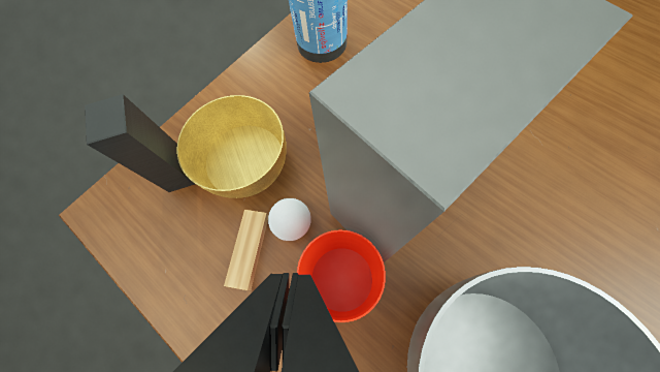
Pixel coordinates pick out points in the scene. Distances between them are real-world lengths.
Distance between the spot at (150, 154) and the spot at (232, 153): 0.091 m
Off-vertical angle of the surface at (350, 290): 90°
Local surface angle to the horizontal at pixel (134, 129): 90°
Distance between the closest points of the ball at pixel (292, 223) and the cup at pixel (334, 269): 0.021 m
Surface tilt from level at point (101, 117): 0°
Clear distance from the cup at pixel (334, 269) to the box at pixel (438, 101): 0.004 m
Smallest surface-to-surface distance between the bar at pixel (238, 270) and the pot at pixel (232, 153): 0.012 m
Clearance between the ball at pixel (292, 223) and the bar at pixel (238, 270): 0.008 m
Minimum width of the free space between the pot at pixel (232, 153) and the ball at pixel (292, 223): 0.022 m
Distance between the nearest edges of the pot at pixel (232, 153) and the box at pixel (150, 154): 0.005 m
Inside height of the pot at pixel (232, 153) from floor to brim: 0.043 m
